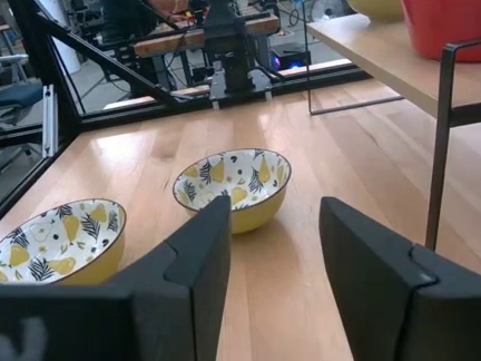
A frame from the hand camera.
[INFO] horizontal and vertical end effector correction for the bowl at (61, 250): Left by 193 millimeters and down by 155 millimeters.
